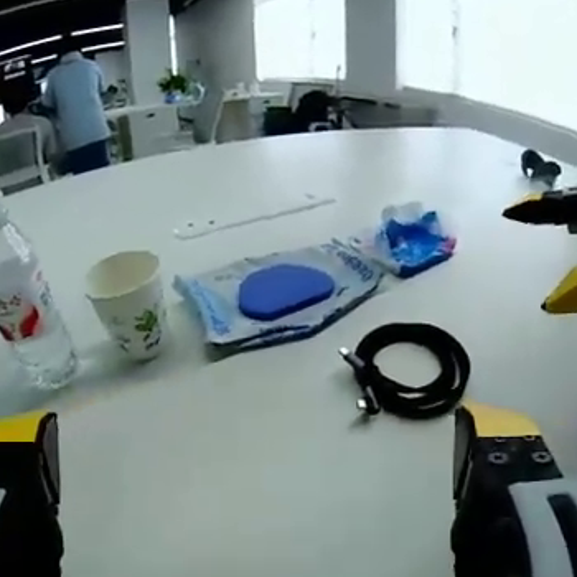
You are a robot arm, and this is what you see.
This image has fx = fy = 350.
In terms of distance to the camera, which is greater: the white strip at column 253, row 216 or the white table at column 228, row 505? The white strip.
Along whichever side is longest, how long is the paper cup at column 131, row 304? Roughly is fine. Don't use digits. Ten centimetres.
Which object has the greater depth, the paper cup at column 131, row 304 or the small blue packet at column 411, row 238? The small blue packet.
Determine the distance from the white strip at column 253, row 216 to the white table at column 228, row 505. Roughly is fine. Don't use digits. Forty-four centimetres.
